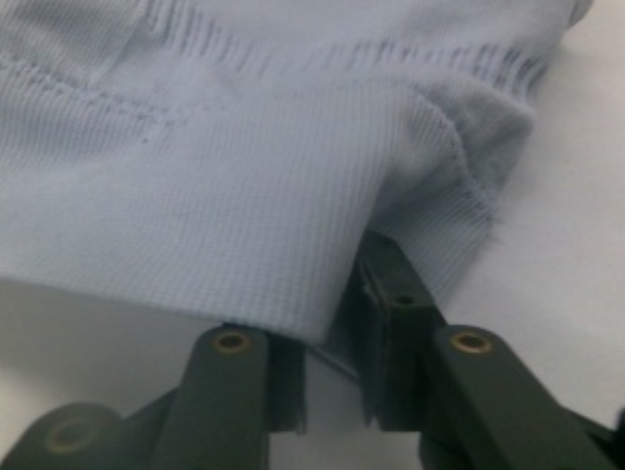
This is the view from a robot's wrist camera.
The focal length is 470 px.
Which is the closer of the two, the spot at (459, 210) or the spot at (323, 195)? spot at (323, 195)
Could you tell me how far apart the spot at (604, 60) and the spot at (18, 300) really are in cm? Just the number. 20
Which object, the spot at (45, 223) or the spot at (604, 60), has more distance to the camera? spot at (604, 60)
